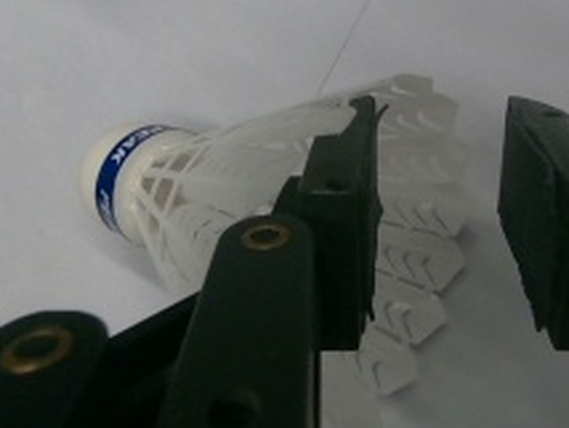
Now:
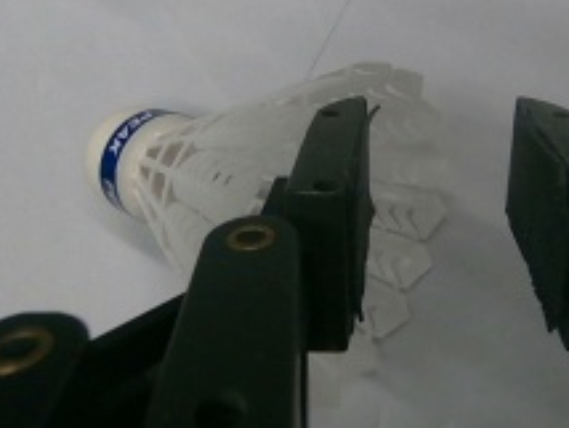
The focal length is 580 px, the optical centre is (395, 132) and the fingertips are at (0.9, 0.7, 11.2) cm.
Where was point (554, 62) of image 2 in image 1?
out of view
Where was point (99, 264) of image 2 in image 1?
[90, 291]
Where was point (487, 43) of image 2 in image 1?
[505, 54]
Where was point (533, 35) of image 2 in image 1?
[550, 44]
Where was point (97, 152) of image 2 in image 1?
[92, 173]
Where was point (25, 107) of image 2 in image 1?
[10, 124]
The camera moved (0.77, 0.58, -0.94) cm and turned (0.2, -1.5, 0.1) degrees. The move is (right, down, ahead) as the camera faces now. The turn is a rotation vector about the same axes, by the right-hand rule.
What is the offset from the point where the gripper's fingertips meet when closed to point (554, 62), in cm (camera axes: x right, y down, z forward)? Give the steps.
In image 1: out of view, so can't triangulate
Estimated depth ≈ 14.4 cm
Right of the camera = (x - centre x) × depth / focal length = (554 - 395) × 14.4 / 580 = 3.9 cm
Down from the camera = (y - centre y) × depth / focal length = (62 - 132) × 14.4 / 580 = -1.7 cm
Offset = (right, down, depth) - fingertips = (3.9, -1.7, 14.4) - (0.9, 0.7, 11.2) = (3.0, -2.4, 3.2) cm
Between the fingers? no
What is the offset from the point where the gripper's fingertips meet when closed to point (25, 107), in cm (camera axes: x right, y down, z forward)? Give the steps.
In image 1: (10, 124)
Lens distortion: small
Without the rotation = (10, 124) rotated by (-0.2, 1.5, -0.1) degrees = (32, 127)
Parallax in y = 127 - 107 = 20 px
Pixels from centre = 127 - 132 = -5 px
Depth = (focal length × move down - pixels from centre × move ahead) / parallax = (580 × 0.58 - (-5) × (-0.94)) / 20 = (336.4 - 4.7) / 20 = 331.7 / 20 = 16.6 cm
Right of the camera = (x - centre x) × depth / focal length = (25 - 395) × 16.6 / 580 = -10.6 cm
Down from the camera = (y - centre y) × depth / focal length = (107 - 132) × 16.6 / 580 = -0.7 cm
Offset = (right, down, depth) - fingertips = (-10.6, -0.7, 16.6) - (0.9, 0.7, 11.2) = (-11.5, -1.4, 5.4) cm
Between the fingers? no
